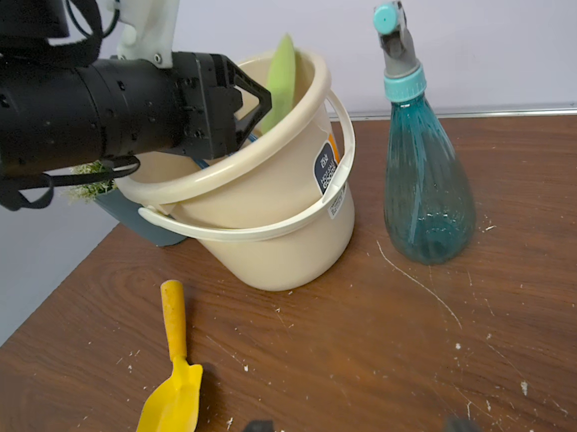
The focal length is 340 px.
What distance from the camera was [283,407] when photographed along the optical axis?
31.5cm

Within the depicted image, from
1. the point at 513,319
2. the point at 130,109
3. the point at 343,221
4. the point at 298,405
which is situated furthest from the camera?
the point at 343,221

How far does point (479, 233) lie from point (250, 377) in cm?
29.0

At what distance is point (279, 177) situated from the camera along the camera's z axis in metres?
0.30

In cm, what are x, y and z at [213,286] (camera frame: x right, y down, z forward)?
(-9.9, 9.3, 48.2)

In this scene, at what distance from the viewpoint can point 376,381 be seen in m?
0.29

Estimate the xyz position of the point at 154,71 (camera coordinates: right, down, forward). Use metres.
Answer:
(-0.091, -0.093, 0.264)

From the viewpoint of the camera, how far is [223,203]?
29.6 centimetres

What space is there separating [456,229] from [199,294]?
34.3 cm

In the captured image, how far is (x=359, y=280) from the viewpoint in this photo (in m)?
0.38

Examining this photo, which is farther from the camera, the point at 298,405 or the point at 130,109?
the point at 298,405

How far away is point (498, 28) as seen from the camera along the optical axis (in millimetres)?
403

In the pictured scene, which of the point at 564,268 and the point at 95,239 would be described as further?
the point at 95,239

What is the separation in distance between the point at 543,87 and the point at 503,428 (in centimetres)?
40.4

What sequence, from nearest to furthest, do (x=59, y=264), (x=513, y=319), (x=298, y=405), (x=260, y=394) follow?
(x=513, y=319)
(x=298, y=405)
(x=260, y=394)
(x=59, y=264)

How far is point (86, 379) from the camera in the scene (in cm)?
46.2

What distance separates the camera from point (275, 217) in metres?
0.32

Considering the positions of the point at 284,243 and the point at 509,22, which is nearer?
the point at 284,243

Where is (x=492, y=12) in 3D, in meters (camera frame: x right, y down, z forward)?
(0.250, -0.233, 0.397)

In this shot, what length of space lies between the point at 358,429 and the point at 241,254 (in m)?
0.19

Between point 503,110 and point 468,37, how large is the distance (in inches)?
4.30

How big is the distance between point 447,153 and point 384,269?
143mm

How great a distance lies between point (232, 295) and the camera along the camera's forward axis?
0.45m
